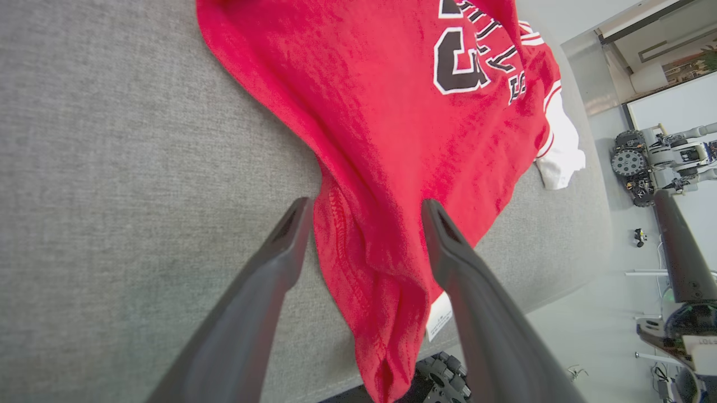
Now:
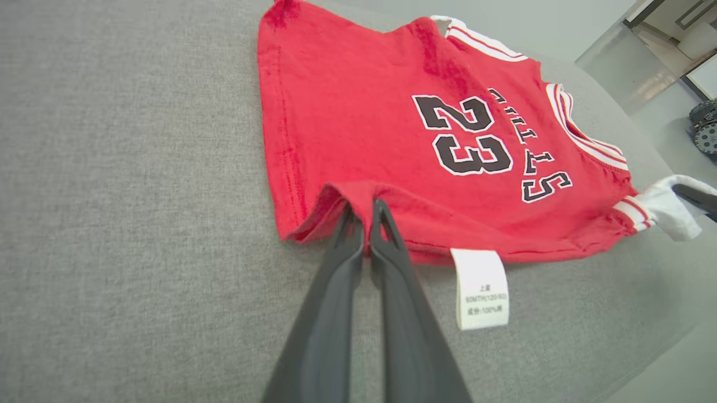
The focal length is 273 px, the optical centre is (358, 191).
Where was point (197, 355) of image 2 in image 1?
[97, 165]
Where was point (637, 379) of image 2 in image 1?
[531, 313]
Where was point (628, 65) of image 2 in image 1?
[588, 77]
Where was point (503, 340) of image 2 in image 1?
hidden
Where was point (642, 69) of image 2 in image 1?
[597, 85]
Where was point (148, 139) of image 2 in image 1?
out of view
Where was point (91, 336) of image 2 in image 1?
out of view
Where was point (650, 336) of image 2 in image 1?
[549, 283]
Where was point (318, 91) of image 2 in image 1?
out of view
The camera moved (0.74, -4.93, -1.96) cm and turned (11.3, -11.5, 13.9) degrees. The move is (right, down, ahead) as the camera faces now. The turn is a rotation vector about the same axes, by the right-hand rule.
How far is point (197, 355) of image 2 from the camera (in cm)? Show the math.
Match in image 1: (97, 165)
Lens distortion: too large to triangulate
Estimated depth ≈ 13.1 cm
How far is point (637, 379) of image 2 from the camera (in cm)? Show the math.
Match in image 1: (531, 313)
Lens distortion: too large to triangulate
Estimated depth ≈ 23.1 cm
